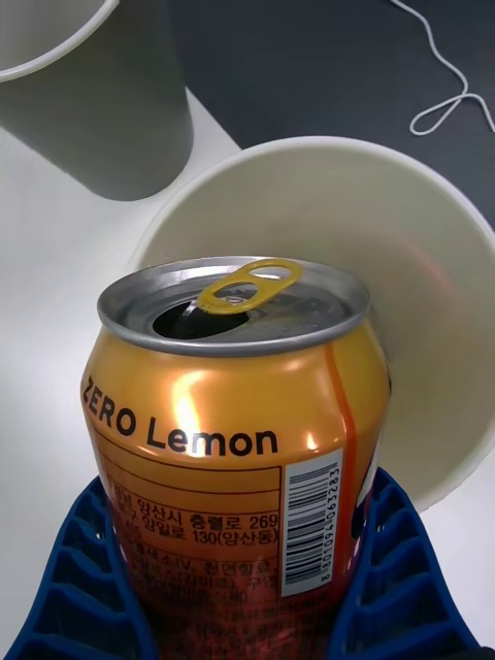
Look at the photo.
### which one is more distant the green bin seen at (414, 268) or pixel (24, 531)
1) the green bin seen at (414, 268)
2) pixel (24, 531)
2) pixel (24, 531)

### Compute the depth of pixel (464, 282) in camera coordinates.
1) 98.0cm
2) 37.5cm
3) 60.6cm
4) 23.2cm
4) 23.2cm

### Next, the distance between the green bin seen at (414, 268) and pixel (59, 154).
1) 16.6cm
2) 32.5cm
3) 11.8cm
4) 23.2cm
2) 32.5cm

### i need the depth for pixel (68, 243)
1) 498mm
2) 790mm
1) 498mm

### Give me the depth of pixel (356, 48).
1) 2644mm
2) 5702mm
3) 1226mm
3) 1226mm

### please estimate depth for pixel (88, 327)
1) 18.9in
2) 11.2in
1) 18.9in

